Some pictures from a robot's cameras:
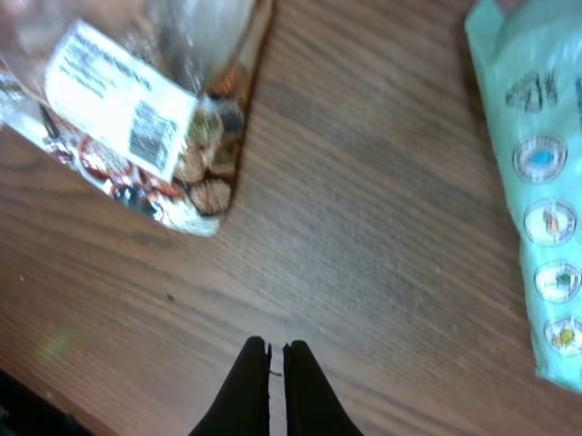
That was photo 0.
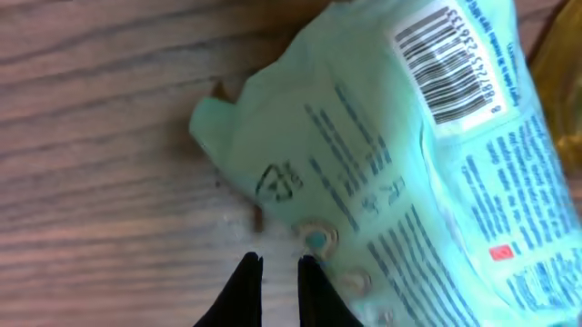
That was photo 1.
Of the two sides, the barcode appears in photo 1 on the right.
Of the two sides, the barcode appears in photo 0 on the left.
